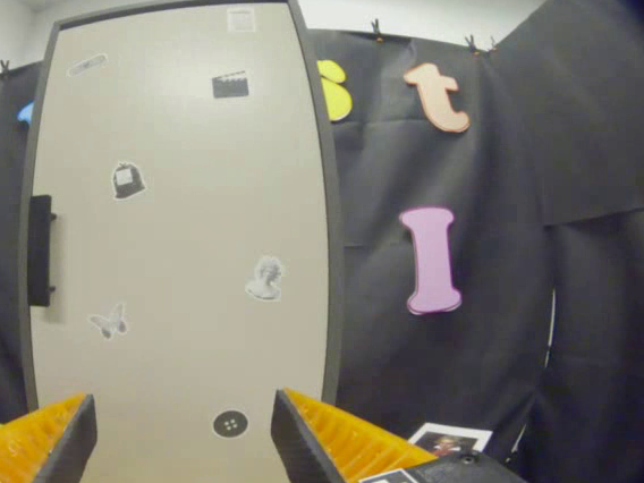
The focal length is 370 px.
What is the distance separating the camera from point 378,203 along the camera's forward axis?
2.875 feet

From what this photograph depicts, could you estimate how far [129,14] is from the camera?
385mm

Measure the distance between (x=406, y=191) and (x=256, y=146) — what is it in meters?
0.577

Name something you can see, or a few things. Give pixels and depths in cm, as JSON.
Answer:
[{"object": "cabinet", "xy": [178, 255], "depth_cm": 35.5}]

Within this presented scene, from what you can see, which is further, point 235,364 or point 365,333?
point 365,333

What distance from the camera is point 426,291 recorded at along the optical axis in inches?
33.48

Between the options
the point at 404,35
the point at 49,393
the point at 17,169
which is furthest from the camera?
the point at 404,35

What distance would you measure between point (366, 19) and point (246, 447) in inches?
48.58

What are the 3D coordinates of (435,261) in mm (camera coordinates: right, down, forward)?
(280, 49, 857)

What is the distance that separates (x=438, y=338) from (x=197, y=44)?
32.50 inches

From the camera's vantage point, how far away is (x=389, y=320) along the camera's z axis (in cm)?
84.3

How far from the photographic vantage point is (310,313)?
0.368m

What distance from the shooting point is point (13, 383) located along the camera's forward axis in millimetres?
714

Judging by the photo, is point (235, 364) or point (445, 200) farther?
point (445, 200)

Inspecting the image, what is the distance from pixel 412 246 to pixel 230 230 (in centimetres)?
58.8

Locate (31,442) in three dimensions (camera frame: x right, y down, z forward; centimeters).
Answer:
(-8.1, 7.3, 6.9)

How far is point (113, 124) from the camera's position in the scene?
360 mm

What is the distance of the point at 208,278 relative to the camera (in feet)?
1.174
